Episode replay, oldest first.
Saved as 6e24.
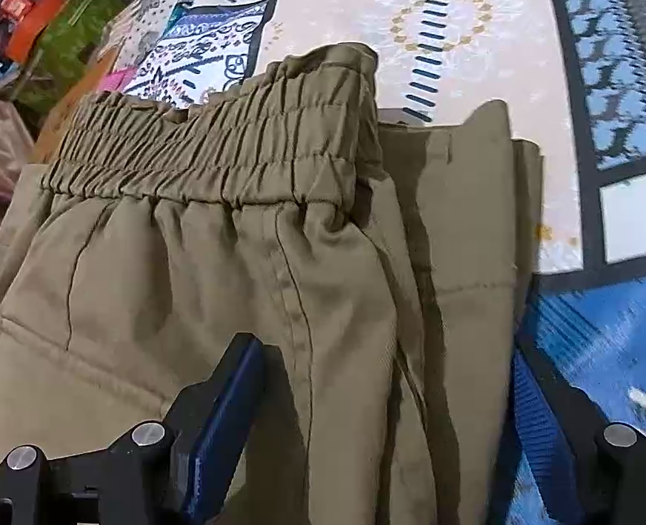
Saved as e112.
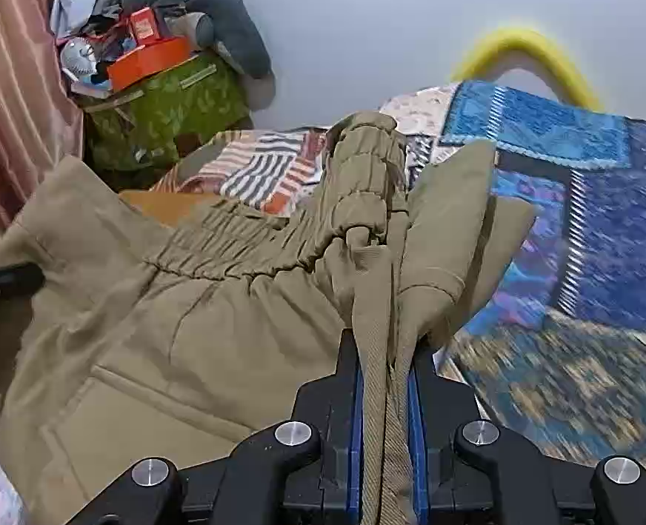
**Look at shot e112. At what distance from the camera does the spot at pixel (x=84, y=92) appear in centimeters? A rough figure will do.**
Measured from the camera, the spot at pixel (x=84, y=92) is 133 centimeters away.

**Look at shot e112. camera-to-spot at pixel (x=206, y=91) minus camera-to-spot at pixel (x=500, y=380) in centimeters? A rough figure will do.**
The offset in depth of the spot at pixel (x=206, y=91) relative to the spot at pixel (x=500, y=380) is 115 centimeters.

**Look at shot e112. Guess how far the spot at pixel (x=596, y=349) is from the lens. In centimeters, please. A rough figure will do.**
The camera sees the spot at pixel (x=596, y=349) at a depth of 28 centimeters.

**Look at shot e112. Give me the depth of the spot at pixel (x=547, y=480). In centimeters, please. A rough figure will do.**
Seen from the camera, the spot at pixel (x=547, y=480) lies at a depth of 6 centimeters.

